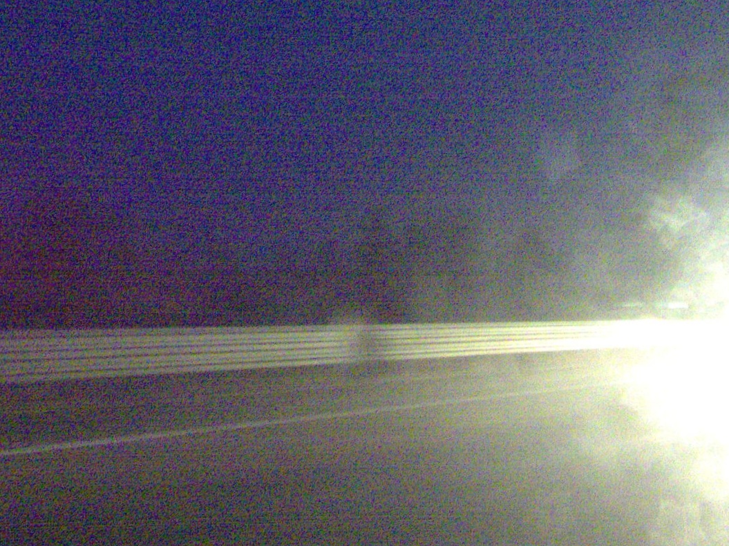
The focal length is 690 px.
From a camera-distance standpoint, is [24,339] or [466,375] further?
[466,375]

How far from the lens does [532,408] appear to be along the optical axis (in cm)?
969

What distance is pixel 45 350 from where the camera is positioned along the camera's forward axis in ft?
34.5

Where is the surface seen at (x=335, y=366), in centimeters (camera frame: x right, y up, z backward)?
(-60, -197, -1495)

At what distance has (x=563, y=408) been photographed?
31.3 ft

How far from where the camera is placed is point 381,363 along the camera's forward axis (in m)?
15.7

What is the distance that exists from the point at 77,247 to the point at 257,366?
68870 mm

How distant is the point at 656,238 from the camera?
2396 cm

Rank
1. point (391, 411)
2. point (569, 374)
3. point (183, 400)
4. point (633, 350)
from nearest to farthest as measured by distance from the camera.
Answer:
point (391, 411) → point (183, 400) → point (569, 374) → point (633, 350)

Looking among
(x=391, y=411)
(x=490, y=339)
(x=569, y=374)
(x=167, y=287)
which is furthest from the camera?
(x=167, y=287)

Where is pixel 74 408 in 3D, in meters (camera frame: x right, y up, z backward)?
(-4.18, -1.92, -10.28)

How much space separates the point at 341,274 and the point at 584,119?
1761cm

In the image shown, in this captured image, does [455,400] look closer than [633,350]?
Yes

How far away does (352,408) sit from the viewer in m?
9.70

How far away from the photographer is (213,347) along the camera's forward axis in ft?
39.2

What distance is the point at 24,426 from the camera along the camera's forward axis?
404 inches

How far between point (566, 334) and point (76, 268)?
2655 inches

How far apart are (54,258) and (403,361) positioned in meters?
66.6

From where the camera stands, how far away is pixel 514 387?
12172 mm

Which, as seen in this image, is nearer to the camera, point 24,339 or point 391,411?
point 391,411

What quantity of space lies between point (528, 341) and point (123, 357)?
31.4 feet

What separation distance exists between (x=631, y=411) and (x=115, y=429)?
25.3 ft

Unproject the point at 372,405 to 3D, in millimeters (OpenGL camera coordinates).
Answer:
(135, -1882, -10030)
